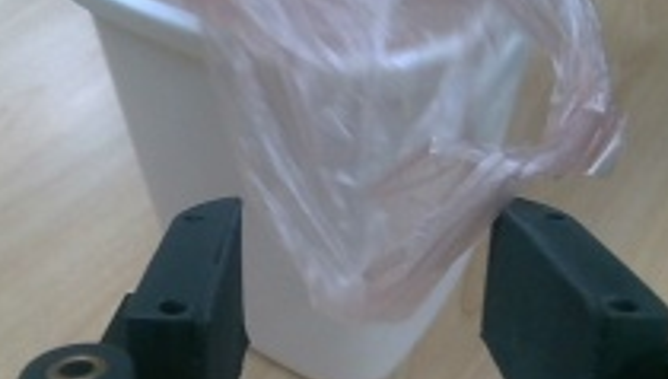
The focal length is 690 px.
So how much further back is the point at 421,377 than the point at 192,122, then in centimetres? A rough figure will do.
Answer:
From the camera, the point at 421,377 is more distant than the point at 192,122 by 8 centimetres.
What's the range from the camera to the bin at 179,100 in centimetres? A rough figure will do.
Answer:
The bin at 179,100 appears at a camera distance of 19 centimetres.
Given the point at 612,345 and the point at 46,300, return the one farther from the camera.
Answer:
As for the point at 612,345 and the point at 46,300, the farther away is the point at 46,300.
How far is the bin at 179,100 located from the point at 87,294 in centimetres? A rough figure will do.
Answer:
Measured in 3D, the distance from the bin at 179,100 to the point at 87,294 is 14 centimetres.
